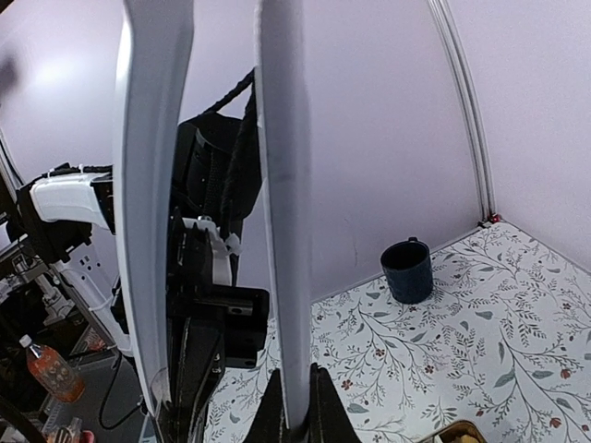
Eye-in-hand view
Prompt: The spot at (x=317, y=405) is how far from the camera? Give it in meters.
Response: 0.070 meters.

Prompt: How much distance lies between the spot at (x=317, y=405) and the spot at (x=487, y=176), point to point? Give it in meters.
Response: 0.741 meters.

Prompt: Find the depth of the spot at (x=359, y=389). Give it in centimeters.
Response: 41.4 centimeters.

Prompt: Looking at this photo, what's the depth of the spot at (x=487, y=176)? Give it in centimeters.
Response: 64.4 centimeters.

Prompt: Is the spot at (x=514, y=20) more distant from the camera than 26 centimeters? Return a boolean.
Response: True

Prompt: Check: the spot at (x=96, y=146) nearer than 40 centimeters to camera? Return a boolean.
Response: False

